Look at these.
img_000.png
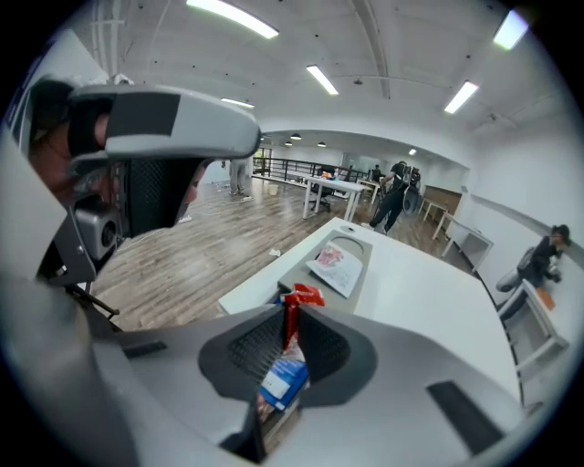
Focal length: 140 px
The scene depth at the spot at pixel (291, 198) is 353 centimeters.
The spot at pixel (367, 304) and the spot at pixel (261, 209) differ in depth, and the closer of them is the spot at pixel (367, 304).
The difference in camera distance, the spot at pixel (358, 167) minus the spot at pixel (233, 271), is 359 centimeters.
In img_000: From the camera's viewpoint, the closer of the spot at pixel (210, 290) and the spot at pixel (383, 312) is the spot at pixel (383, 312).
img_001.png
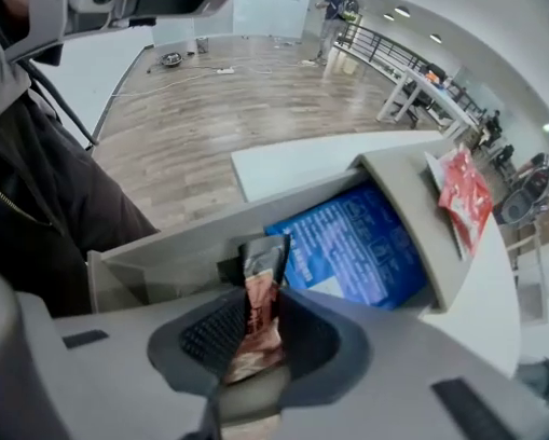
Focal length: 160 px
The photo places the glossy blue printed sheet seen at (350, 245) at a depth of 11 centimeters.
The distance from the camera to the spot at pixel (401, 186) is 9 centimeters.
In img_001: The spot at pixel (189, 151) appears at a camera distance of 105 centimeters.
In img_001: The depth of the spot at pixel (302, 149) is 18 centimeters.
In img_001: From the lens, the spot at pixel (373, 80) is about 237 centimeters away.
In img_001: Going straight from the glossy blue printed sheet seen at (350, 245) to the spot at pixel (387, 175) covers 5 centimeters.
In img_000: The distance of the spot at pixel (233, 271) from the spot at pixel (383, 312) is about 128 centimeters.
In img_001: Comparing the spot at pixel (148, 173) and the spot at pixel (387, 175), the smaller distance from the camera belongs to the spot at pixel (387, 175).
